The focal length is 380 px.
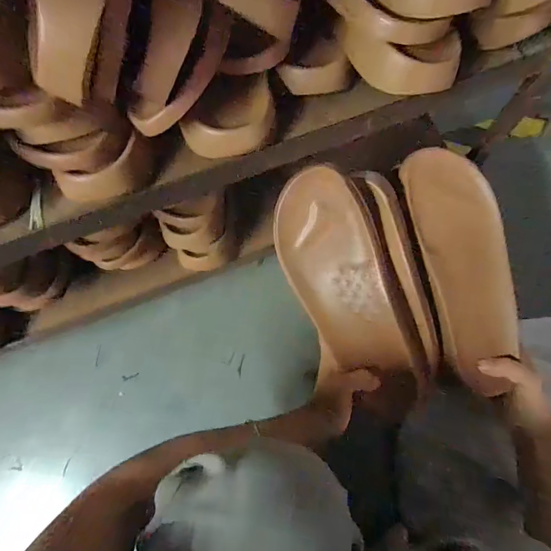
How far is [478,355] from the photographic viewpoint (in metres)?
0.444

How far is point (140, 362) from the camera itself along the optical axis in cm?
62.7

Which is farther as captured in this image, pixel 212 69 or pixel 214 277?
pixel 214 277

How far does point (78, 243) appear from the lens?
1.448 feet

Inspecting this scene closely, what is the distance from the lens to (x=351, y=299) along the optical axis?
406mm

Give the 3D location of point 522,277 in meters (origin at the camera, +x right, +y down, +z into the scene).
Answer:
(0.633, 0.005, 0.968)

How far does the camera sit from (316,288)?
418 millimetres

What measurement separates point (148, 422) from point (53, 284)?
26.7 centimetres

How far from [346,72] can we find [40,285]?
42.3cm

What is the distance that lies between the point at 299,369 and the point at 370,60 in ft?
1.563

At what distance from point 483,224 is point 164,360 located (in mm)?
504

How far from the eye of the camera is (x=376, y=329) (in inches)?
15.73

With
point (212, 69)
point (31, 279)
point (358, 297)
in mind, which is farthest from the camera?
point (31, 279)

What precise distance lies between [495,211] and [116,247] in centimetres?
45.7

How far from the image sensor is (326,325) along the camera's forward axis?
0.421m

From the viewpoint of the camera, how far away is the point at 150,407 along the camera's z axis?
61.1 centimetres

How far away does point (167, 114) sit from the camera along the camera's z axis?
0.274 meters

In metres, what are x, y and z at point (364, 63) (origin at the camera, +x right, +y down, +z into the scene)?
(0.072, -0.172, 0.306)

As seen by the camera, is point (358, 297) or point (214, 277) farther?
point (214, 277)

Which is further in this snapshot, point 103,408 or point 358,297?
point 103,408

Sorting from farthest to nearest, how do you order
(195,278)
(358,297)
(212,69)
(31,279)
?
(195,278), (31,279), (358,297), (212,69)

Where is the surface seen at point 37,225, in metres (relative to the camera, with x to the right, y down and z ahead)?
(-0.199, -0.042, 0.316)

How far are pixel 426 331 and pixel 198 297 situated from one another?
13.73 inches
